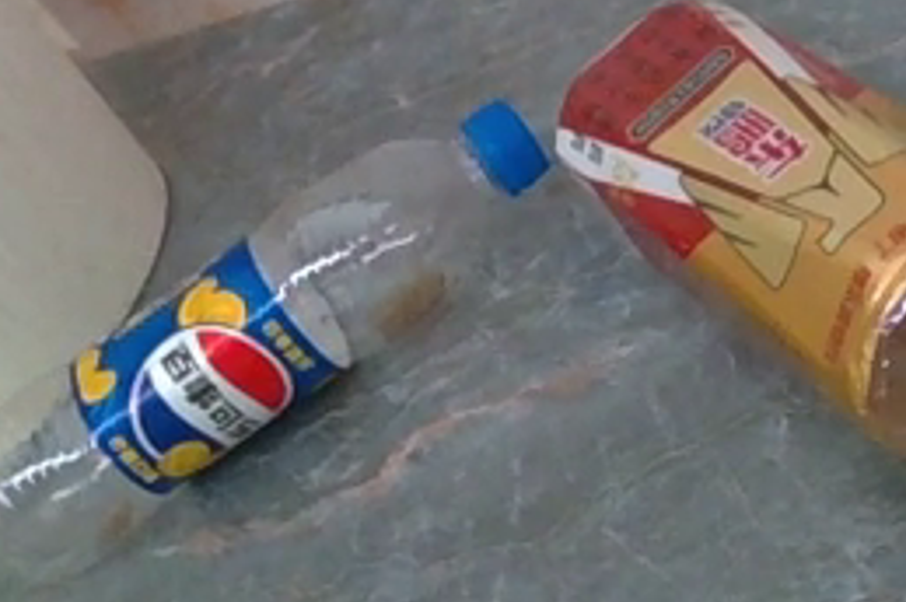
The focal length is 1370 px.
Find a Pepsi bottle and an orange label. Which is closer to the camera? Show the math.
Pepsi bottle: pixel (355, 253), depth ≈ 44.2 cm
Orange label: pixel (806, 197), depth ≈ 31.0 cm
Compare the depths: 31.0 < 44.2
Closer to the camera: orange label
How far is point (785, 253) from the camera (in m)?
0.310
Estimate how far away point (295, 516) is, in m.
0.439
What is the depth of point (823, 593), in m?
0.315
